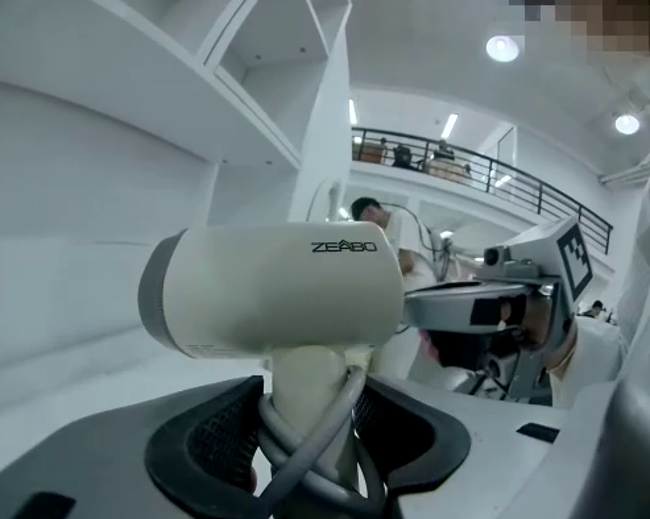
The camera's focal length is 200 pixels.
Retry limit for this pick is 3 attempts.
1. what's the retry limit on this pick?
3 attempts
2. What's the camera's distance to the cream hair dryer at column 274, row 293? [centimetres] Just the number.
7.4
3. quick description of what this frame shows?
A gripper's black fingers hold a cream ZEABO hair dryer with its grey cord wrapped around the handle, in a white room with shelves, people and another gripper device behind, and a railed balcony above.
4. Tell which is farther away: the surface at column 187, row 108 or the surface at column 384, row 322.
surface at column 187, row 108
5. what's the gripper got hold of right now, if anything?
A cream hair dryer, by its handle
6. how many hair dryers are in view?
There is one hair dryer.
7. Estimate the camera's range to the surface at column 178, row 149. [centimetres] Just the number.
35.3
